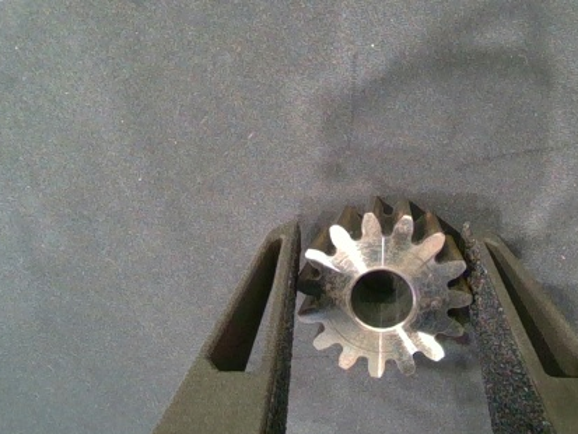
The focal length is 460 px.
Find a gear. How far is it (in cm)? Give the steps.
Location: (386, 261)
Edges: (314, 323), (458, 251)
Size in the image = √((458 − 314)² + (323 − 251)²) = 161 px
Real size ≈ 4.0 cm
Depth = focal length × real size / size in the image = 460 × 4.0 / 161 = 11.4 cm
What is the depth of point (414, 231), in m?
0.114
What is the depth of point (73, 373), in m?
0.151
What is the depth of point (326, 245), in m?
0.114
